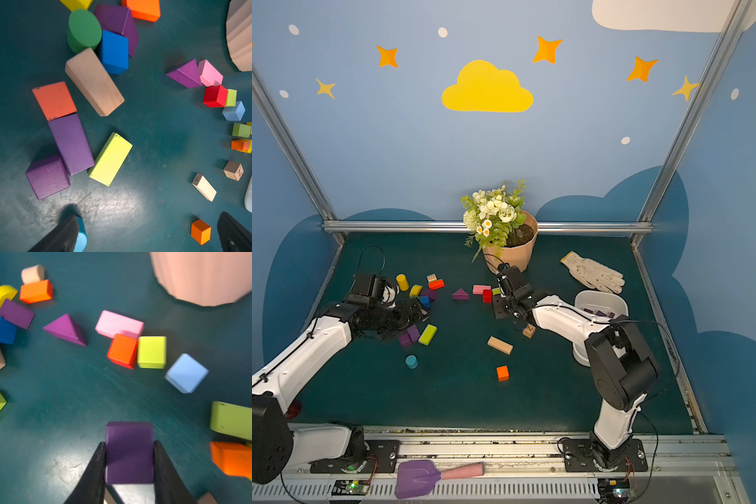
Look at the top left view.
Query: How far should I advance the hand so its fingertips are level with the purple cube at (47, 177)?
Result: 4 cm
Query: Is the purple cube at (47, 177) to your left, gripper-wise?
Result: yes
